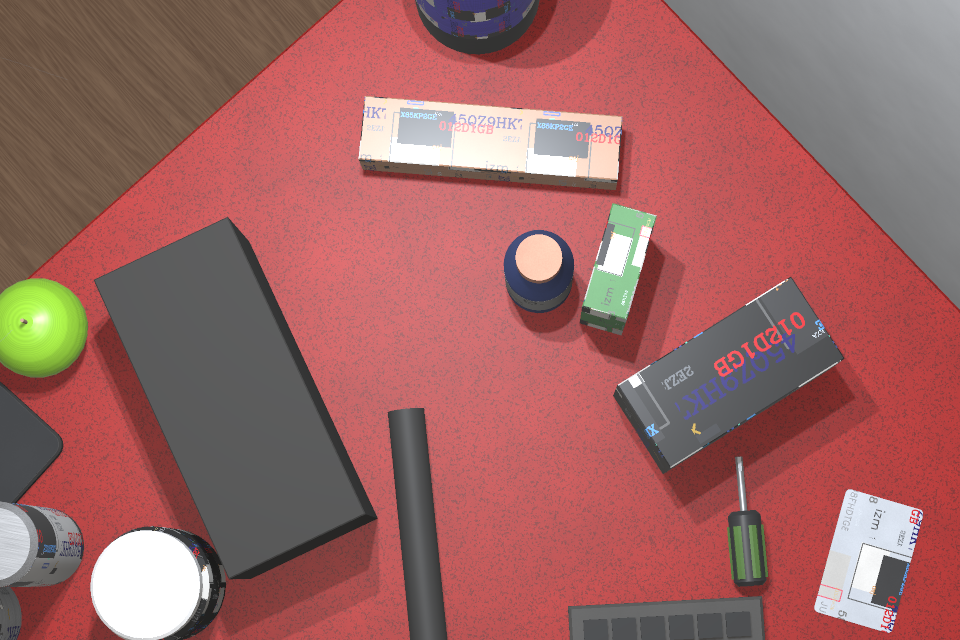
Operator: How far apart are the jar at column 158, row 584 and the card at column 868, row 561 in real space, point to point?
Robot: 0.47 m
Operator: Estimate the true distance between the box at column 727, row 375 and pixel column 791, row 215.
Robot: 0.15 m
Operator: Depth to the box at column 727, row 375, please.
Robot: 1.29 m
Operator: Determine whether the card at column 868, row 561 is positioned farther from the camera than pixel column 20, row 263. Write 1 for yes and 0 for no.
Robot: 0
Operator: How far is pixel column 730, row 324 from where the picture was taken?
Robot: 1.29 m
